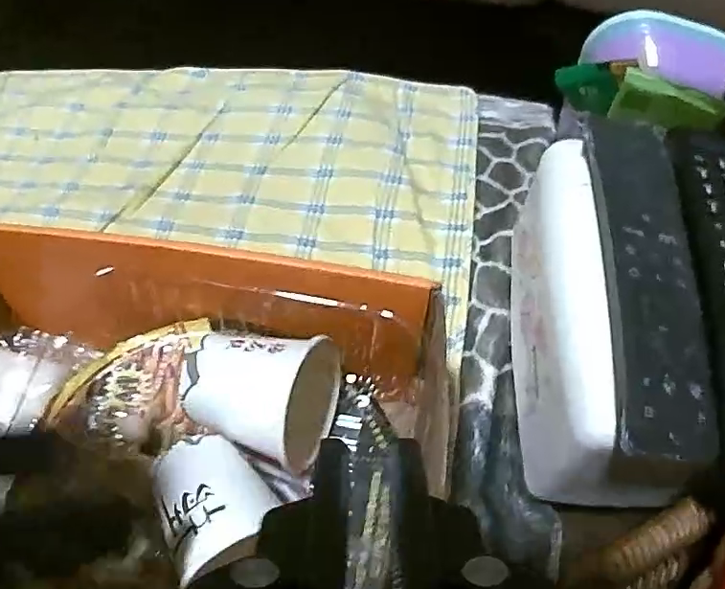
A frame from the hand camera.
The spot at pixel <381, 203> is how far from the camera?
1: 0.555 m
2: 0.258 m
3: 0.378 m
4: 0.176 m
3
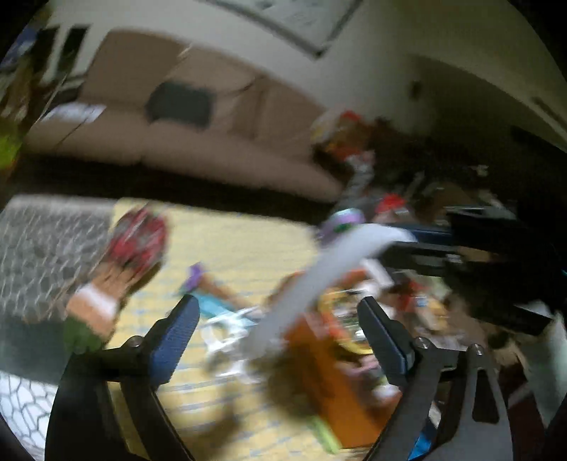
The spot at pixel <105, 128> is how far from the camera?
1: 1.086 m
2: 0.602 m
3: 1.957 m
4: 0.334 m
2
